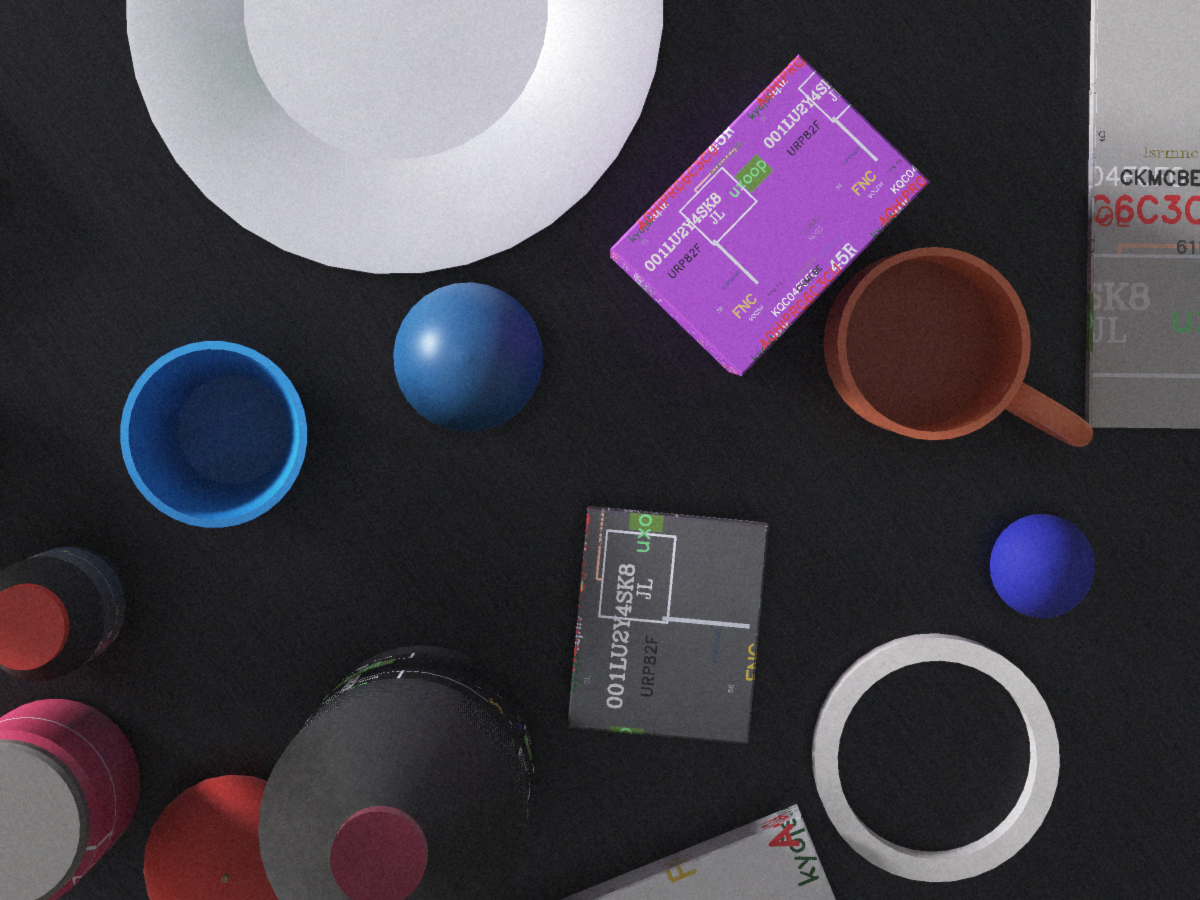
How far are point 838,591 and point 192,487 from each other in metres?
0.252

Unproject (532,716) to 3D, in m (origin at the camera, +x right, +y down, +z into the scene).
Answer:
(-0.026, 0.103, 1.615)

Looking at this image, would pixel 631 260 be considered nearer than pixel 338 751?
No

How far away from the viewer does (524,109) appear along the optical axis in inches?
63.11

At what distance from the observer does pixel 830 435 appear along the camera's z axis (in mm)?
1612

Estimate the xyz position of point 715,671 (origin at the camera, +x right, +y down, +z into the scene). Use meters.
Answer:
(0.044, 0.084, 1.586)

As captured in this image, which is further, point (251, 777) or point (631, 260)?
point (251, 777)

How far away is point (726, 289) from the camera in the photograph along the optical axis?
1454mm

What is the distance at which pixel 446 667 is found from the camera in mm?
1530

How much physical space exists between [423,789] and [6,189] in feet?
1.253

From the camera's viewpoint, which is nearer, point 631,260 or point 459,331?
point 631,260

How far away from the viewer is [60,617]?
1.478 m

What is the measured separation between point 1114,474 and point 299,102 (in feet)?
1.133

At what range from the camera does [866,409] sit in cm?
151.3

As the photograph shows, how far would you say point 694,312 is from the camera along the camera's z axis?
4.771 feet

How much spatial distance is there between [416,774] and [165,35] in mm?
378

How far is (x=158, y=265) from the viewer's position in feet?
5.285
